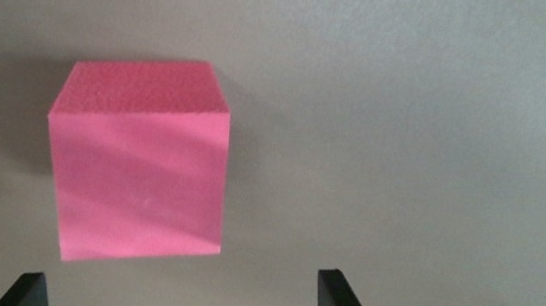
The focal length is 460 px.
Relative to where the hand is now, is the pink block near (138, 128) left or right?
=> Left.
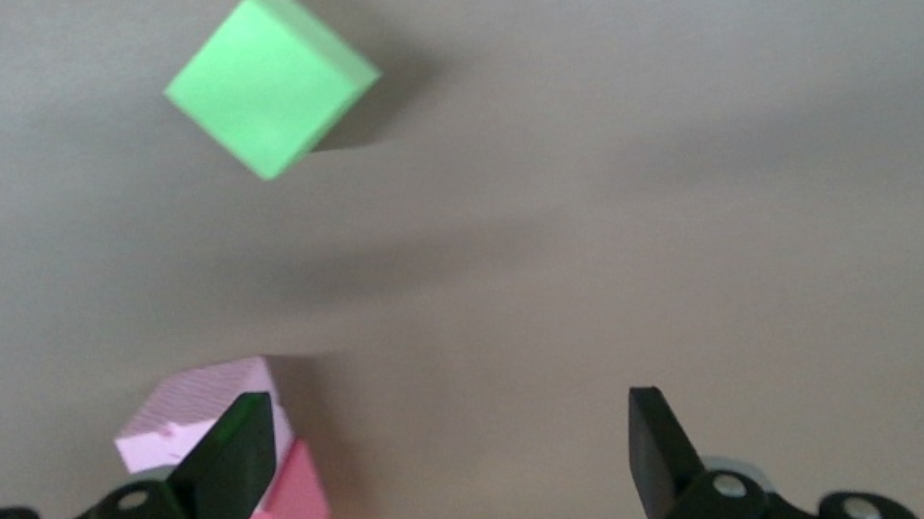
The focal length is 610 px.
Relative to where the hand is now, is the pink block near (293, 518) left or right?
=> Left.
